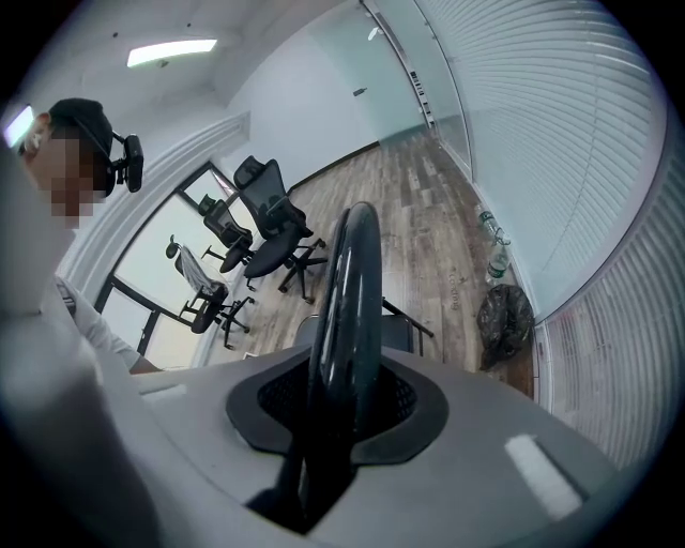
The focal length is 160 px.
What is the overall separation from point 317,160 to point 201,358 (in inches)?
166.38

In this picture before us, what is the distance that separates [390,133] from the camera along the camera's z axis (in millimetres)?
2345

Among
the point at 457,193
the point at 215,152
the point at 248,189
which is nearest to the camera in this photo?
the point at 457,193

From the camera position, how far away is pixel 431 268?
926mm

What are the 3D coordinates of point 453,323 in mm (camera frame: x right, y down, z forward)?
(589, 273, 702)

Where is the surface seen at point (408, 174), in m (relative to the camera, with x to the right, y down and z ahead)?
(0.793, -1.096, 1.591)

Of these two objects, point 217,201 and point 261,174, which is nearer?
point 261,174

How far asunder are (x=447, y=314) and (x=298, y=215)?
3.934ft

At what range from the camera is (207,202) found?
165.0cm

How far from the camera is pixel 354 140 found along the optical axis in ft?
8.679

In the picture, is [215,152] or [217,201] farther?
[215,152]

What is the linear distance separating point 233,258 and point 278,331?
1033 mm

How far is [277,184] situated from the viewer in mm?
1220

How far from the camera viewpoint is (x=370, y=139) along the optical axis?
8.435 feet

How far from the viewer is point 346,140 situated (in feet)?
8.755

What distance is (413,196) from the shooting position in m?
1.357

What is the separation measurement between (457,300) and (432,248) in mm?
391

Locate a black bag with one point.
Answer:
(502, 320)
